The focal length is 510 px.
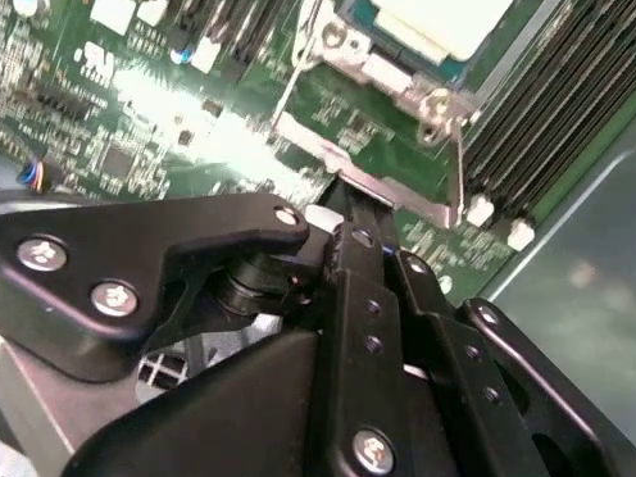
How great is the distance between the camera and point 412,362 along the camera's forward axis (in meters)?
0.11

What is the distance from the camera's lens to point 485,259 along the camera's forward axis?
22.3 cm

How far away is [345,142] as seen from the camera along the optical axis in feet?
0.66

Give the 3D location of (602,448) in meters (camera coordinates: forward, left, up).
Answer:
(0.095, -0.053, -0.039)

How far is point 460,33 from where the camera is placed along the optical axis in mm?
173

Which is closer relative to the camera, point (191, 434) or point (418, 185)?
point (191, 434)

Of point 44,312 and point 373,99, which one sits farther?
point 373,99

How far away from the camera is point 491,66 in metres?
0.18

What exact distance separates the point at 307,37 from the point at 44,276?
0.14 meters

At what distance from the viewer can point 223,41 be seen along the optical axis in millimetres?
174

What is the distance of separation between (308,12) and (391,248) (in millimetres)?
92

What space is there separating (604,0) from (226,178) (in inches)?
6.04

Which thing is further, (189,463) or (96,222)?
(96,222)

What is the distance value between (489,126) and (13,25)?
0.18 metres

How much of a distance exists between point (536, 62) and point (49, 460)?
7.42 inches

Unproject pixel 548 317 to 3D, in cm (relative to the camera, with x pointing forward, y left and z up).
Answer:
(18.9, -8.6, -2.9)

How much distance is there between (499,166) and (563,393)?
114 mm

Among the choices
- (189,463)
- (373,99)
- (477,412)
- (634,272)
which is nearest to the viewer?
(189,463)

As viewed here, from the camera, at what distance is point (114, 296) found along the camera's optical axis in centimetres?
7.2

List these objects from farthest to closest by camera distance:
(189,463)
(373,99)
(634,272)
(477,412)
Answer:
(373,99), (634,272), (477,412), (189,463)

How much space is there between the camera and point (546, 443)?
0.343ft

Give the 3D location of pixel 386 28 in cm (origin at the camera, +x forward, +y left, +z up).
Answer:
(17.4, -2.4, 7.3)

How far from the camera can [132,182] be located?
210mm
